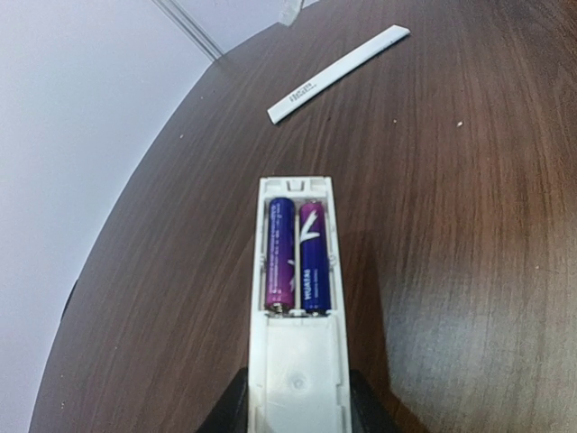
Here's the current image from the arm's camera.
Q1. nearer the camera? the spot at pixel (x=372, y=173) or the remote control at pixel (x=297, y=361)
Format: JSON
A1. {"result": "remote control at pixel (x=297, y=361)"}

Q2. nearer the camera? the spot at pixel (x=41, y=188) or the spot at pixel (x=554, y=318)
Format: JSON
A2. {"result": "spot at pixel (x=554, y=318)"}

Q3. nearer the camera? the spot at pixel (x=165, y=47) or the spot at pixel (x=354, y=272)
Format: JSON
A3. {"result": "spot at pixel (x=354, y=272)"}

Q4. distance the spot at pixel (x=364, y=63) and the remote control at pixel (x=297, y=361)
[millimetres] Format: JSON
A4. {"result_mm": 242}

